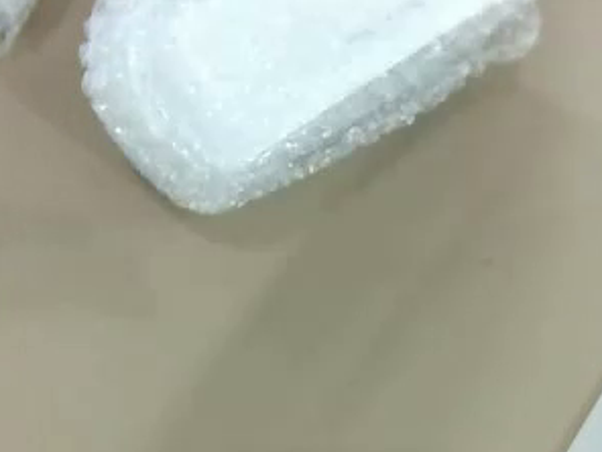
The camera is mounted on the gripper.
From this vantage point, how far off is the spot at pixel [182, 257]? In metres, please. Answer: 0.268 metres.
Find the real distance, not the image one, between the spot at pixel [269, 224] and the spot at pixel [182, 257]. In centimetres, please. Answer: 3.5 centimetres.
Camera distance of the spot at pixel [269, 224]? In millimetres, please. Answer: 276 millimetres.
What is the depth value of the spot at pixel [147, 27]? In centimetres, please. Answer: 20.2 centimetres.
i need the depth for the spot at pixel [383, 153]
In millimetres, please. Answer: 291 millimetres.
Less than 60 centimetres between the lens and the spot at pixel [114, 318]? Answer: Yep.
